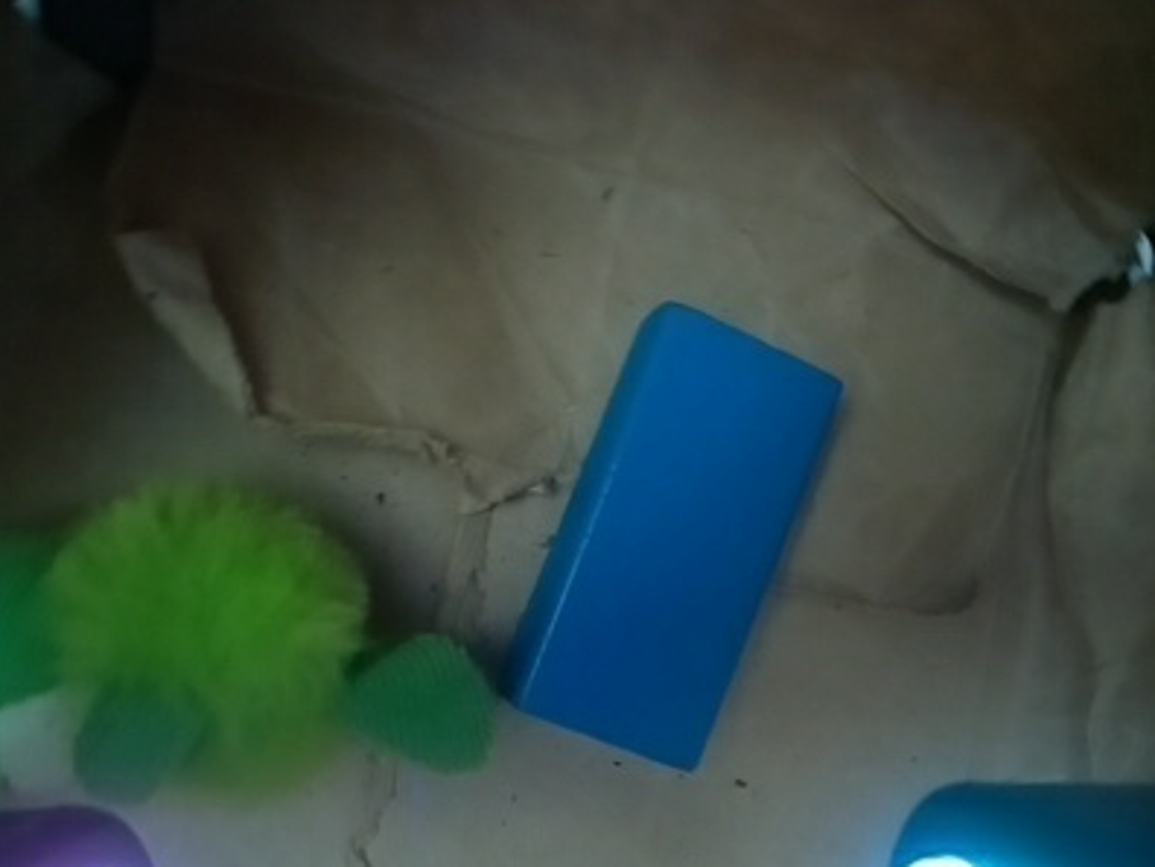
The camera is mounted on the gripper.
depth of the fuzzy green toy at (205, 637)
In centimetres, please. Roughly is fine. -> Depth: 11 centimetres.
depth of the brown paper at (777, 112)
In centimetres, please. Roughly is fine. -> Depth: 15 centimetres.
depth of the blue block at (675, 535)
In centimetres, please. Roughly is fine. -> Depth: 14 centimetres.
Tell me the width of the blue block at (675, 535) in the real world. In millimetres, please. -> Just about 31 millimetres.
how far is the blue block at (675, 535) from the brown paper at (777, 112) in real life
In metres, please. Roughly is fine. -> 0.07 metres or so.
